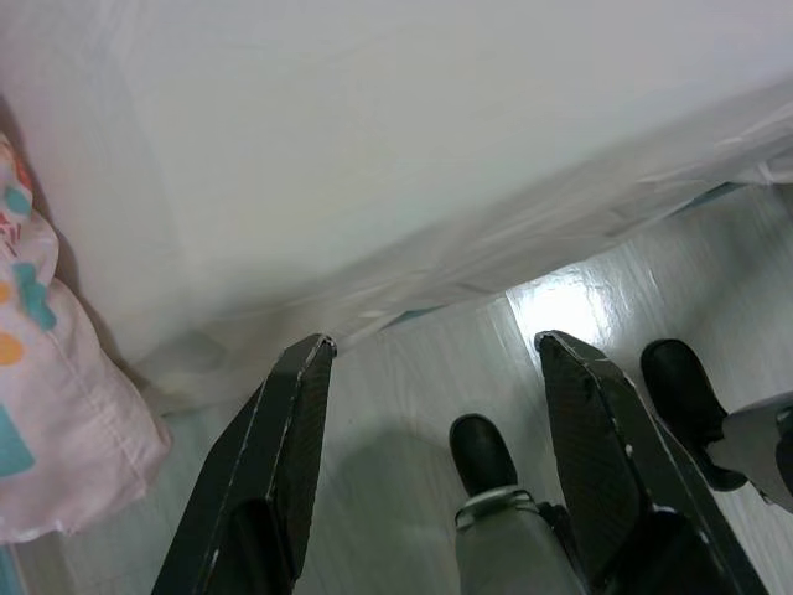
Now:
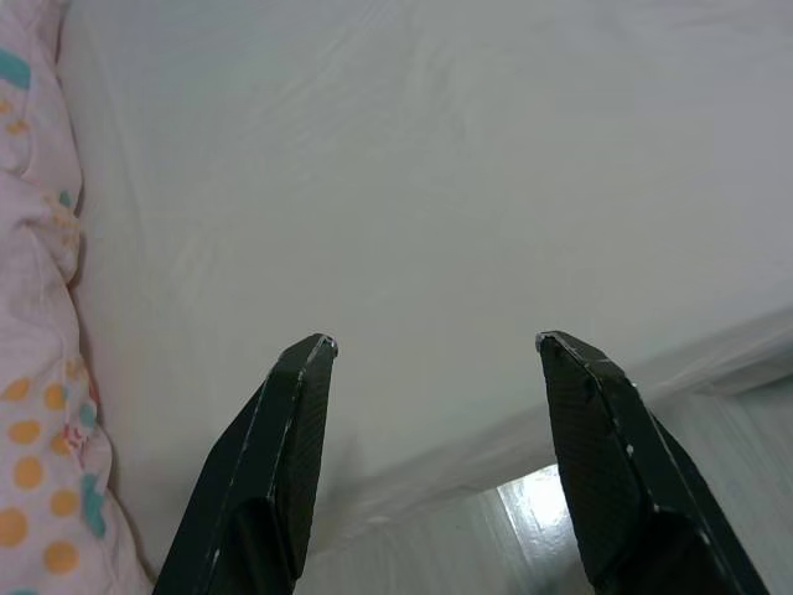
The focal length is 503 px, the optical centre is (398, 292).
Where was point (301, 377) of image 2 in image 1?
on the gripper
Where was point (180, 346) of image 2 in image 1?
[117, 120]
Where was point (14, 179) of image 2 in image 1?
out of view
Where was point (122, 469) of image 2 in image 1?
[76, 266]
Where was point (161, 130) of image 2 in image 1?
out of view
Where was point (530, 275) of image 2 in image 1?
out of view
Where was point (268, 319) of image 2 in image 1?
[219, 79]
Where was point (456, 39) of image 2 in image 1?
out of view
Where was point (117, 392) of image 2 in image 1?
[54, 180]
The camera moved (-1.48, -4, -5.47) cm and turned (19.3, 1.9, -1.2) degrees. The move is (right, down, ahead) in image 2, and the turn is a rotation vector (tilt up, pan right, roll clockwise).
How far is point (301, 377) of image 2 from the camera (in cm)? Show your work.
Match in image 1: it moves with the camera, so can't triangulate
Estimated depth ~ 8.7 cm
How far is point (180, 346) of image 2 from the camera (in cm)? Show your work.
Match in image 1: (117, 120)
Lens distortion: small
Corrected for the turn = (117, 120) rotated by (-19.3, -1.9, 1.2) degrees = (113, 289)
Shift in x = 113 - 180 = -67 px
Pixels from centre = 113 - 398 = -285 px
Depth = (focal length * move right - pixels from centre * move ahead) / shift = (503 * (-1.48) - (-285) * (-5.47)) / (-67) = (-744.44 - 1558.95) / (-67) = -2303.39 / (-67) = 34.4 cm
